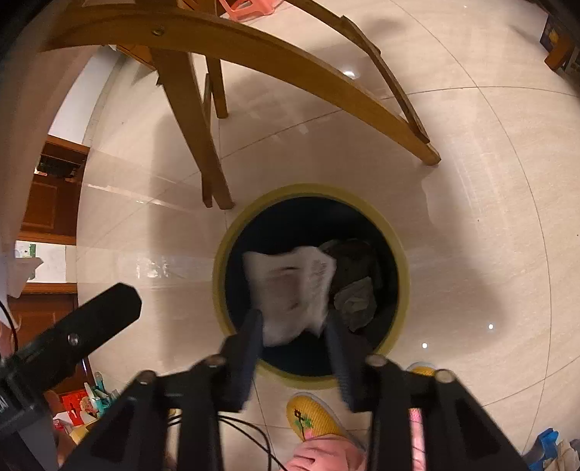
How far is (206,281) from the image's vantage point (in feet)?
2.057

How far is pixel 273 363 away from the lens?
0.852ft

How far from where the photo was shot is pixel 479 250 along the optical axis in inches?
14.54

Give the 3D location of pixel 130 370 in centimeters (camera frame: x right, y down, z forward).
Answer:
(-75.7, 60.8, 77.0)

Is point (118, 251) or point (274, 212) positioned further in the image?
point (118, 251)

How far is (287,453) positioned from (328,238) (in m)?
0.627

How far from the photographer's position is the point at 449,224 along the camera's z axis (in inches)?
15.79

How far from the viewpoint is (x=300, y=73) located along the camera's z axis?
0.186 m

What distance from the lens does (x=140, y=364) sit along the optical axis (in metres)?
0.736

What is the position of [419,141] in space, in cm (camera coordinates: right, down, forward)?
(21.1, -16.0, 32.3)

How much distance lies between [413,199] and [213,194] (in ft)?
1.359

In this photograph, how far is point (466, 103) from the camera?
0.393 meters

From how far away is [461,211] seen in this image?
392mm

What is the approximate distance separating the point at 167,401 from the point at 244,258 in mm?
259

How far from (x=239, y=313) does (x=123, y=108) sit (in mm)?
1814

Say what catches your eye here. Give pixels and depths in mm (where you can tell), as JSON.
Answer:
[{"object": "pink stool", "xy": [243, 2]}, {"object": "white paper wrapper", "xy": [293, 290]}, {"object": "curved brace", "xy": [293, 67], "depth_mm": 178}]

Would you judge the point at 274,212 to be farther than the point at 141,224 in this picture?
No

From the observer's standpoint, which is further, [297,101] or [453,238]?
[297,101]
